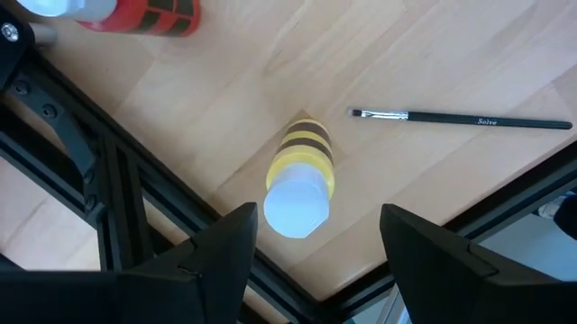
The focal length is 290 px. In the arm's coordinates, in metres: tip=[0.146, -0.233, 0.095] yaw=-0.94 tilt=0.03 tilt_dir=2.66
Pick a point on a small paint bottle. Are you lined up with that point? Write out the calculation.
Small paint bottle: at (301, 171)
Spot straight below the gripper: (317, 205)
Offset right in the picture: about -0.006 m
Offset up in the picture: about 0.011 m
Picture right, in the arm's axes = (cos(yaw), sin(yaw)) = (cos(-0.94), sin(-0.94)) = (0.590, -0.808)
Picture up, in the arm's axes = (-sin(yaw), cos(yaw)) = (0.808, 0.590)
Move = offset right * picture right + offset up * picture up = -0.006 * (0.590, -0.808) + 0.011 * (0.808, 0.590) = (0.005, 0.011) m
Goal = tip + move = (0.146, -0.233) + (0.005, 0.011) = (0.151, -0.222) m
Distance to move = sqrt(0.005^2 + 0.011^2) = 0.012 m
Lined up (within 0.02 m)? 0.012 < 0.02, so yes
